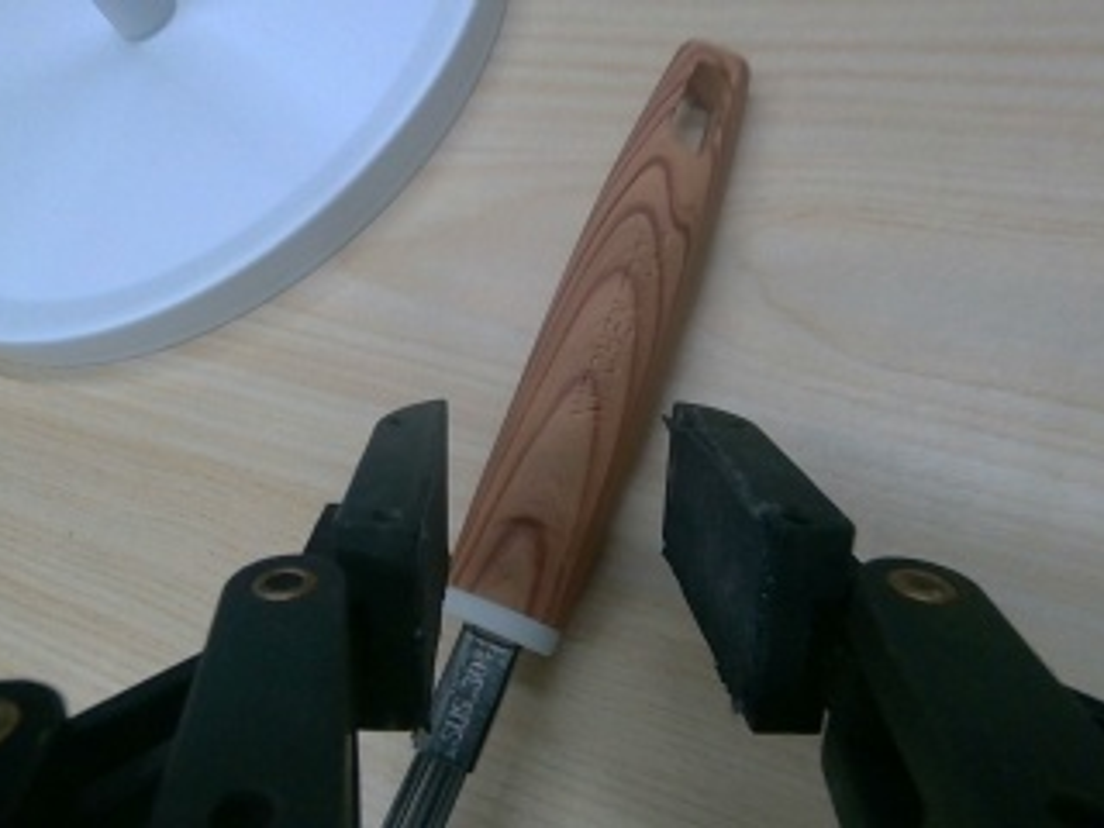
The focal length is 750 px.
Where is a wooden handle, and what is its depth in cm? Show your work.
Position in the image: (608, 329)
Opposite edges: (548, 320), (667, 366)
Size in the image = sqrt((667 - 548)^2 + (366 - 320)^2) = 128 px
Actual size: about 2.2 cm
Depth = focal length * actual size / size in the image = 750 * 2.2 / 128 = 12.9 cm
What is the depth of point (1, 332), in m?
0.182
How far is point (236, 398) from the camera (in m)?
0.169
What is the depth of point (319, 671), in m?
0.057
